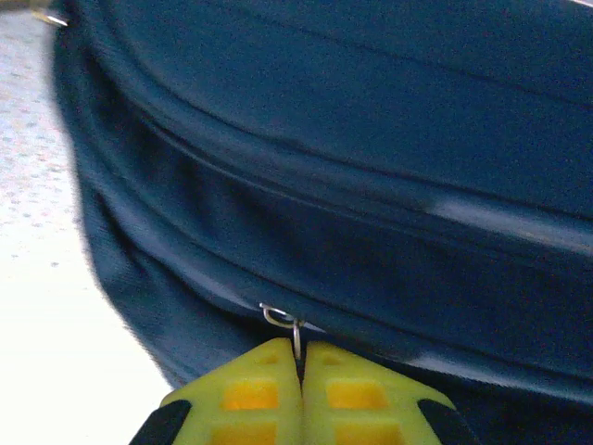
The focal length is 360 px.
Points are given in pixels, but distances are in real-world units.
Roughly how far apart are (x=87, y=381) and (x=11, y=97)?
19.5 centimetres

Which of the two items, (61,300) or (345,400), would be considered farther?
(61,300)

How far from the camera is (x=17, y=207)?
0.745 feet

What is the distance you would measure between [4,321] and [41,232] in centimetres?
5.6

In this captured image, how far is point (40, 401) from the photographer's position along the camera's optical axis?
0.201 metres

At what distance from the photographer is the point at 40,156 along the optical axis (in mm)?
232

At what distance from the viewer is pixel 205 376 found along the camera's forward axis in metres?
0.071

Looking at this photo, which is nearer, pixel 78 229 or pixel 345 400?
pixel 345 400

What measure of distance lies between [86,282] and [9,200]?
0.080 meters

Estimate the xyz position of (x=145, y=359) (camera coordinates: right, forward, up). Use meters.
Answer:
(-0.083, 0.198, -0.073)

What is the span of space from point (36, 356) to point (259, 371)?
0.660 feet

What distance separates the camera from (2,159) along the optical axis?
23.5 cm

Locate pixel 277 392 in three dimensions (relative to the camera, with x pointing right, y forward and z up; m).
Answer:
(-0.004, 0.068, -0.031)

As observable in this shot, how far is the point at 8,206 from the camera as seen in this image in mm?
228

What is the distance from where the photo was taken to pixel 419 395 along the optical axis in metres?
0.063

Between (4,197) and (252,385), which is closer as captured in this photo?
(252,385)

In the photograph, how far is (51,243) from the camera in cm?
21.9

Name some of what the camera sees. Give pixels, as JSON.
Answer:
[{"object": "small metal zipper ring", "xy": [283, 320]}]
